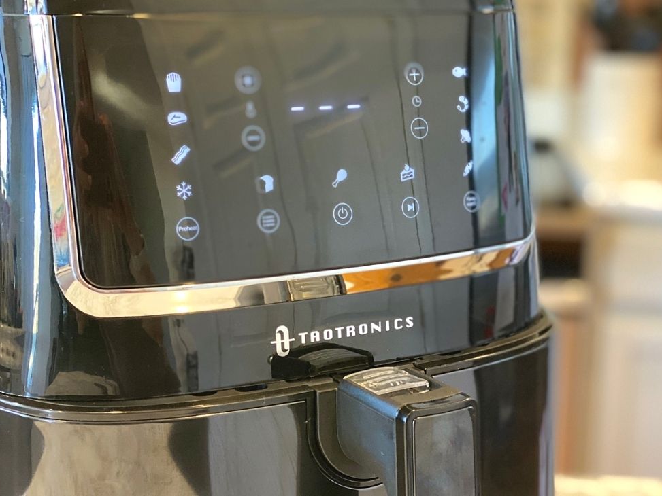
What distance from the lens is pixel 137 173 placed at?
29 centimetres

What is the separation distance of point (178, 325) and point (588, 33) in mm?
1561

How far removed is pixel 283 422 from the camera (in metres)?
0.31

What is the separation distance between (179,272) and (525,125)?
7.1 inches

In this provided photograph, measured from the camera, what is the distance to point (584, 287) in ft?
4.27

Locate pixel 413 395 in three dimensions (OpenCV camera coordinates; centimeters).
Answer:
(3, 5, 28)

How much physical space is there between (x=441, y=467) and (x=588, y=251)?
41.6 inches

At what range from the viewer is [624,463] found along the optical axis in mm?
1314

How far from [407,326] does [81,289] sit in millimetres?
133

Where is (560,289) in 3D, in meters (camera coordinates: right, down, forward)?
(0.38, 0.07, 1.32)

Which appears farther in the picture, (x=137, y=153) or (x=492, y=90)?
(x=492, y=90)

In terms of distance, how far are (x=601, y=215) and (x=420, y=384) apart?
0.99 m

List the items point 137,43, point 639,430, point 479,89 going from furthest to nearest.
point 639,430 > point 479,89 > point 137,43

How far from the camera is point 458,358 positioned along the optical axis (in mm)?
349

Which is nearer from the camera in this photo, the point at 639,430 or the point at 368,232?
the point at 368,232

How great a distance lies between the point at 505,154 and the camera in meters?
0.36

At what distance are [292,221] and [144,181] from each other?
0.19 feet

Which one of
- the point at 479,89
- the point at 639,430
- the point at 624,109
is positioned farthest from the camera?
the point at 624,109

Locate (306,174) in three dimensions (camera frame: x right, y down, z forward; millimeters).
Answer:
(-10, -29, 316)

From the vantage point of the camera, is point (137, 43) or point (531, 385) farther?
point (531, 385)

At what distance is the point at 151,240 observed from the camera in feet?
0.96

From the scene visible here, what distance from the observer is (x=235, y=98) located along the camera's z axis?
30 cm

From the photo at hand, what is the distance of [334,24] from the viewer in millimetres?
319
